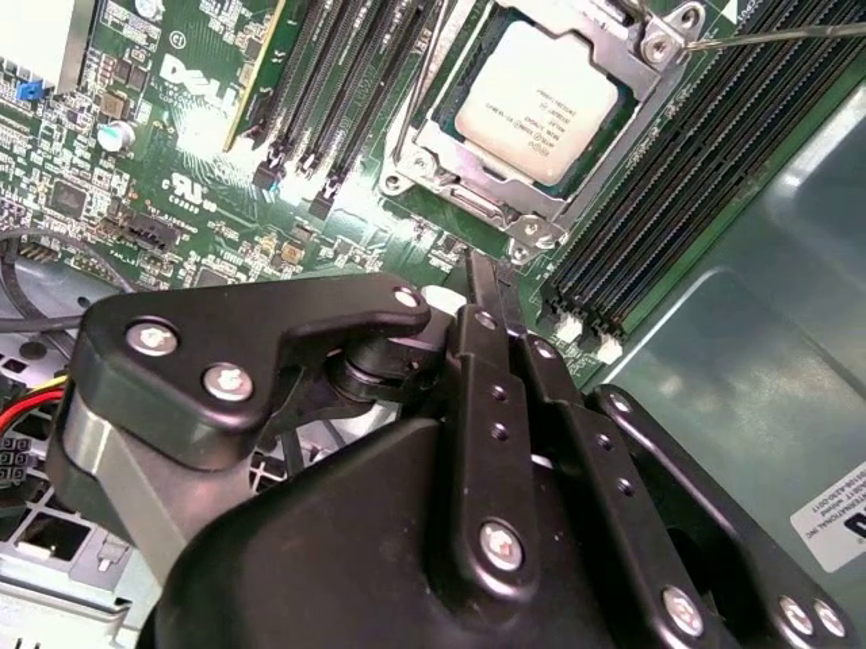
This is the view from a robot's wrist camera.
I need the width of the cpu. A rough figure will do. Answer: 4 cm
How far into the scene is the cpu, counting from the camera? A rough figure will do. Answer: 17 cm
